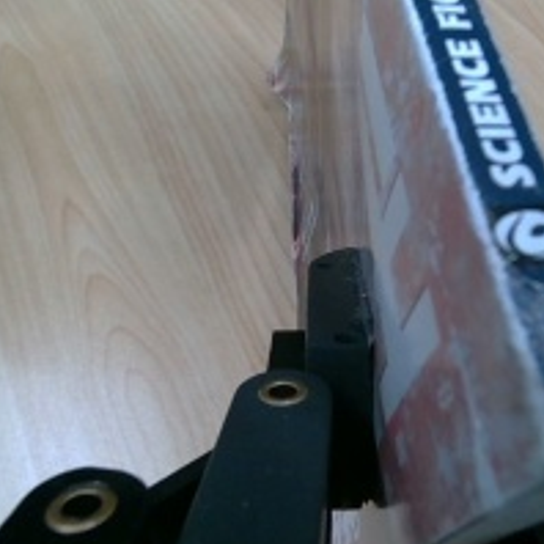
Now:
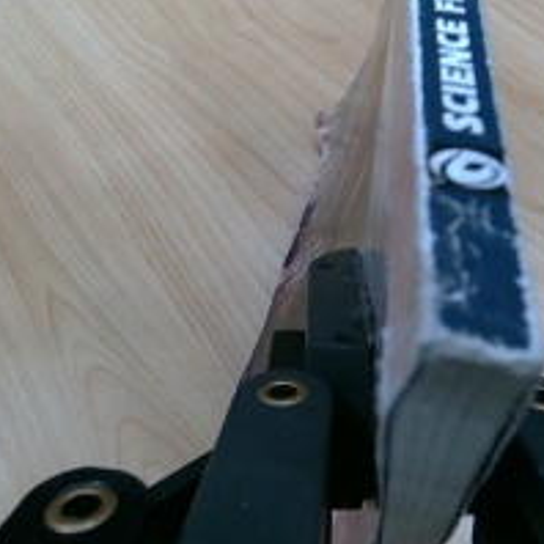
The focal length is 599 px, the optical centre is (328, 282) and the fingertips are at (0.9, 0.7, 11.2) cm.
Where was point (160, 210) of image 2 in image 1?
[182, 133]
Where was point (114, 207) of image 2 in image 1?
[138, 125]
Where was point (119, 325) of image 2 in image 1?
[125, 239]
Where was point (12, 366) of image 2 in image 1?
[22, 265]
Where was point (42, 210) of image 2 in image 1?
[70, 120]
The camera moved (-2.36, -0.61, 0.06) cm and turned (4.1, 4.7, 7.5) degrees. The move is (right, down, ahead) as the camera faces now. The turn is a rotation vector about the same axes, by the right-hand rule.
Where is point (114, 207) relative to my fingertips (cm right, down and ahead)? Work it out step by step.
In image 1: (138, 125)
Lens distortion: small
Without the rotation = (138, 125) rotated by (-4.1, -4.7, -7.5) degrees = (69, 195)
Parallax in x = 69 - 114 = -45 px
Pixels from centre = 69 - 328 = -259 px
Depth = (focal length × move right - pixels from centre × move ahead) / parallax = (599 × (-2.36) - (-259) × 0.06) / (-45) = (-1413.64 - (-15.54)) / (-45) = -1398.1 / (-45) = 31.1 cm
Right of the camera = (x - centre x) × depth / focal length = (114 - 328) × 31.1 / 599 = -11.1 cm
Down from the camera = (y - centre y) × depth / focal length = (207 - 282) × 31.1 / 599 = -3.9 cm
Offset = (right, down, depth) - fingertips = (-11.1, -3.9, 31.1) - (0.9, 0.7, 11.2) = (-12.0, -4.6, 19.9) cm
Between the fingers? no
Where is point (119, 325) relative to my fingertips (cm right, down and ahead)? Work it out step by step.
In image 1: (125, 239)
Lens distortion: small
Without the rotation = (125, 239) rotated by (-4.1, -4.7, -7.5) degrees = (68, 312)
Parallax in x = 68 - 119 = -51 px
Pixels from centre = 68 - 328 = -260 px
Depth = (focal length × move right - pixels from centre × move ahead) / parallax = (599 × (-2.36) - (-260) × 0.06) / (-51) = (-1413.64 - (-15.6)) / (-51) = -1398.04 / (-51) = 27.4 cm
Right of the camera = (x - centre x) × depth / focal length = (119 - 328) × 27.4 / 599 = -9.6 cm
Down from the camera = (y - centre y) × depth / focal length = (325 - 282) × 27.4 / 599 = 2.0 cm
Offset = (right, down, depth) - fingertips = (-9.6, 2.0, 27.4) - (0.9, 0.7, 11.2) = (-10.5, 1.3, 16.2) cm
Between the fingers? no
